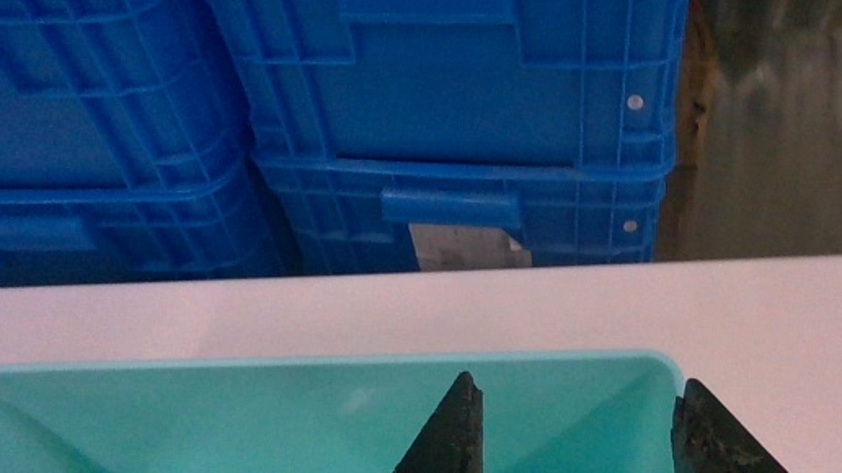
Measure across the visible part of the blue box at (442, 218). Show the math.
Actual span ≈ 29.4 cm
Edges: (288, 216), (657, 223)
Span in the image = √((657 - 288)² + (223 - 216)²) = 369 px
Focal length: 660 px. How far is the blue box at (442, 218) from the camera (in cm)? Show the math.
Depth = focal length · actual span / span in the image = 660 · 29.4 / 369 = 52.6 cm
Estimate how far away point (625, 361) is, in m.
0.27
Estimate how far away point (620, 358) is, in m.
0.27
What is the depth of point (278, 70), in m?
0.44
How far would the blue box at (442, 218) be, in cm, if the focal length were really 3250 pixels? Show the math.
Depth = focal length · actual span / span in the image = 3250 · 29.4 / 369 = 258.9 cm
